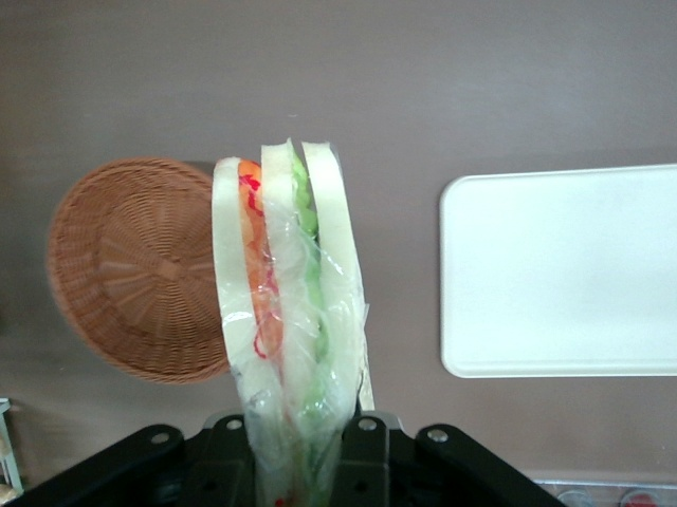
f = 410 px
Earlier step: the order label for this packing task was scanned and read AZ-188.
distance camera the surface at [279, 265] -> around 5.0 inches
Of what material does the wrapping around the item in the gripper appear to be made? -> Clear plastic film.
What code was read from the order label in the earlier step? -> The order label code was AZ-188.
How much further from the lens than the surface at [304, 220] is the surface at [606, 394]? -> around 16.0 inches
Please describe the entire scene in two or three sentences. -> A black gripper holds a wrapped sandwich with white bread and orange, red and green fillings above a plain grey-brown surface. A round woven basket lies to the left, and a white rectangular tray lies to the right. Parts of other objects are visible at the lower left and lower right edges.
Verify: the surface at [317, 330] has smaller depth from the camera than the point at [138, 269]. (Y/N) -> Y
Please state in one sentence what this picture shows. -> The picture shows a robotic gripper holding a plastic-wrapped sandwich between a round woven basket and a white tray.
